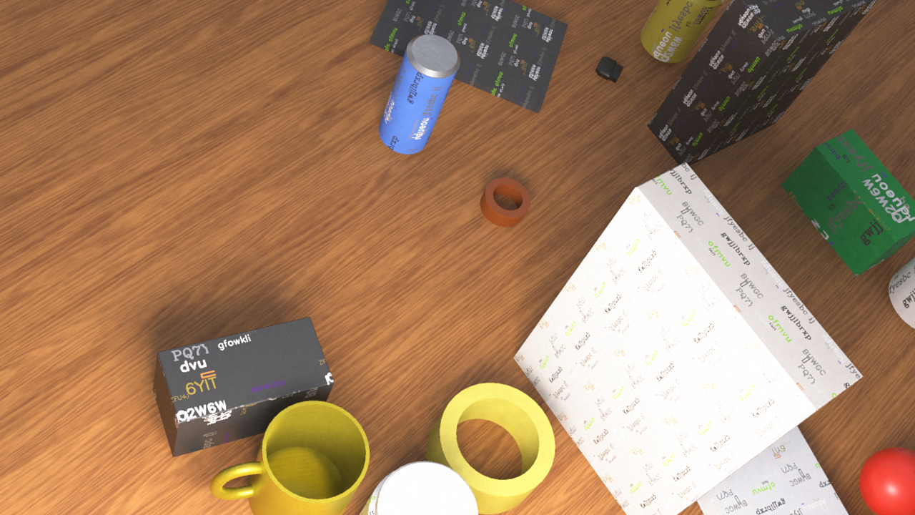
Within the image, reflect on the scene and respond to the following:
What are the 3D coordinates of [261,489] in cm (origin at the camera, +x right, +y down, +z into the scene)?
(-15.6, 18.4, 91.0)

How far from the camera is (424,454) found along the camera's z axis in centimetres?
102.6

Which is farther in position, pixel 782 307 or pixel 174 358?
pixel 174 358

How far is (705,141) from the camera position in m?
1.245

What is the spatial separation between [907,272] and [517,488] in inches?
21.15

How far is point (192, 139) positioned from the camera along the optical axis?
3.703 feet

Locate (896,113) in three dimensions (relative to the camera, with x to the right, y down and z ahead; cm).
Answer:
(54.7, -17.9, 142.9)

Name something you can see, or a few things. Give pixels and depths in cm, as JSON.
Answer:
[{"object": "book", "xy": [485, 41], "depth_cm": 128.8}, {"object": "can", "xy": [419, 93], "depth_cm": 110.2}]

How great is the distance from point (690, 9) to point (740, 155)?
0.577ft

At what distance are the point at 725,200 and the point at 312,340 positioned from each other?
1.769 ft

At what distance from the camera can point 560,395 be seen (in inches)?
41.73

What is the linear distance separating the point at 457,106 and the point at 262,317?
34.0 cm

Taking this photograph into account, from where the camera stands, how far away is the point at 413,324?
1090 millimetres

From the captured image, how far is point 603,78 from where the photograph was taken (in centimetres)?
132.0

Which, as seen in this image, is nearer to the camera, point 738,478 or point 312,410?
point 312,410

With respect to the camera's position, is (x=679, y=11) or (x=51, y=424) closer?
(x=51, y=424)

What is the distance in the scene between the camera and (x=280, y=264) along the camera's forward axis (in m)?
1.084

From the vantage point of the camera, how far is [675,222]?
0.849 metres
